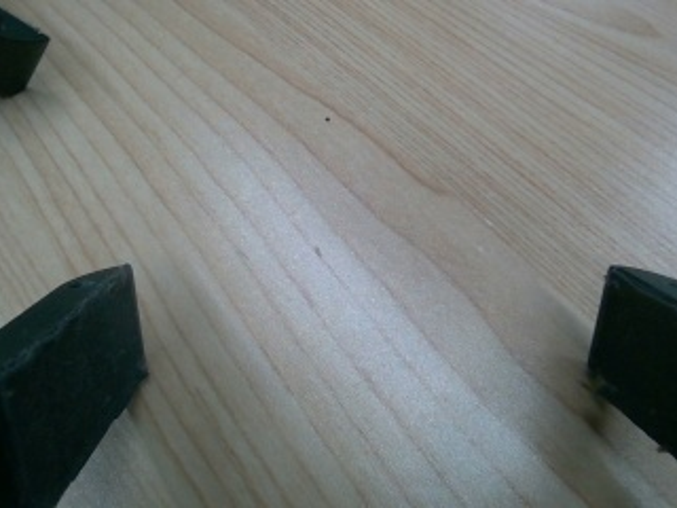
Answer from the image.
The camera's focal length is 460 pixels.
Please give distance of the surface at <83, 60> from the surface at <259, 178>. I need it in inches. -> 2.7
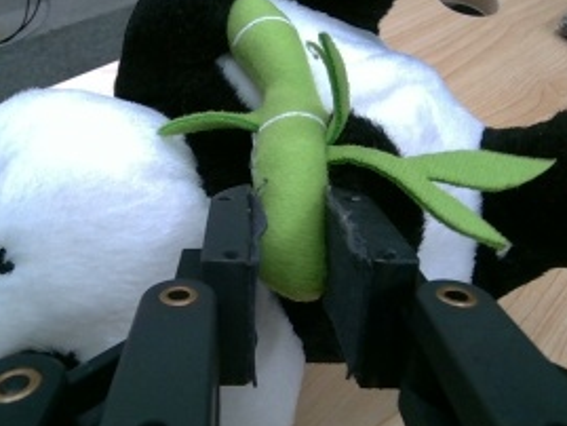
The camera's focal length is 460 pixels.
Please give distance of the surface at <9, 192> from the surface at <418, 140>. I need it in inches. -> 4.2
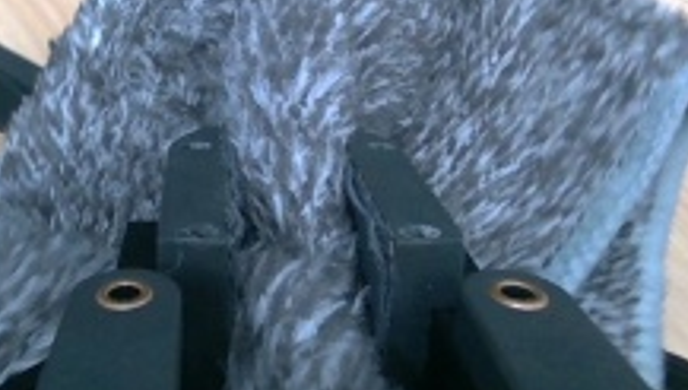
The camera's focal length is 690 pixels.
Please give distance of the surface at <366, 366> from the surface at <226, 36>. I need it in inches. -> 2.9
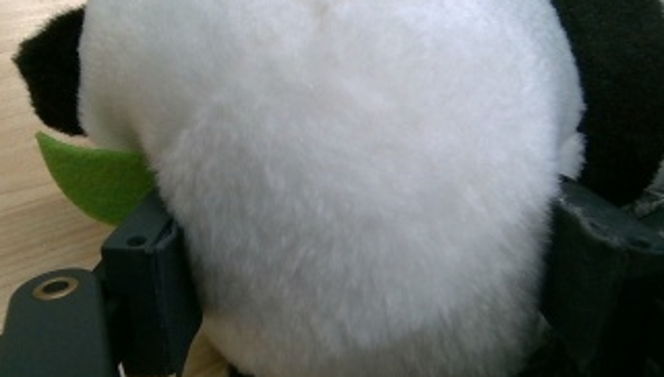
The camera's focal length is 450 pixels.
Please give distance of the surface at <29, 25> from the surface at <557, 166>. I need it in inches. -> 8.3
